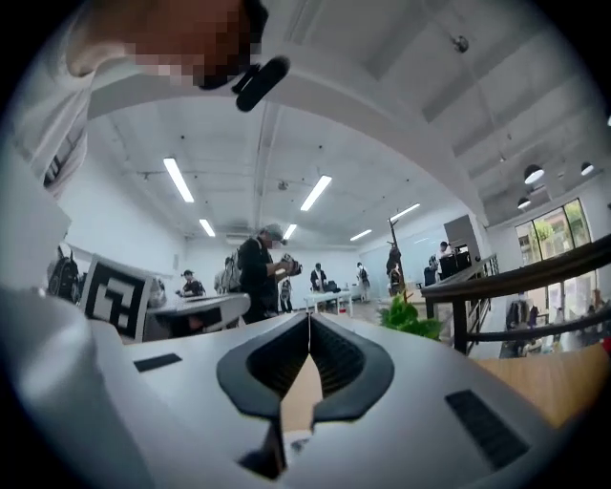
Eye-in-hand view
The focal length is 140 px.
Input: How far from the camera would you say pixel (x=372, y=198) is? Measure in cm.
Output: Approximately 449.0 centimetres.
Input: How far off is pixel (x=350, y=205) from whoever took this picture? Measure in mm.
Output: Maybe 4911 millimetres.
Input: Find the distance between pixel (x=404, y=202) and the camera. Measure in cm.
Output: Depth: 476.4 centimetres.
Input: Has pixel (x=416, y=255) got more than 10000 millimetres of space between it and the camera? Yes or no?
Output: no
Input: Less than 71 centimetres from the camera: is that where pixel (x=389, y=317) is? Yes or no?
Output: yes
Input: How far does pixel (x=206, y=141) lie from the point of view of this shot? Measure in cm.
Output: The camera is 188.4 centimetres from pixel (x=206, y=141).
